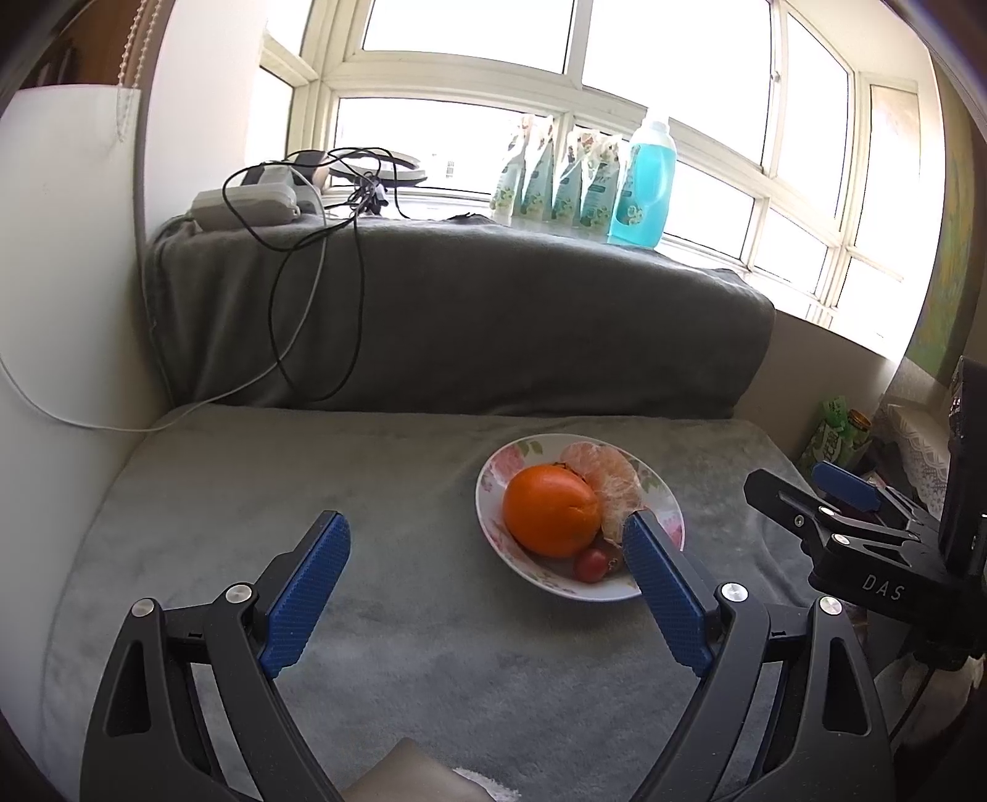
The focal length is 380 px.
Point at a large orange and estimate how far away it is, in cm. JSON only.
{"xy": [549, 508], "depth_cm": 24.3}
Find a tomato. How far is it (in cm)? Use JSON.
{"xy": [591, 566], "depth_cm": 23.9}
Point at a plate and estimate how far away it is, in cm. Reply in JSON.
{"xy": [553, 575], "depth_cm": 24.5}
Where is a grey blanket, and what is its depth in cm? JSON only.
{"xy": [553, 697], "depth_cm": 18.0}
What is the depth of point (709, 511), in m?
0.331
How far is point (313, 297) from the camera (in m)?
0.331
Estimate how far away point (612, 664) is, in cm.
20.0
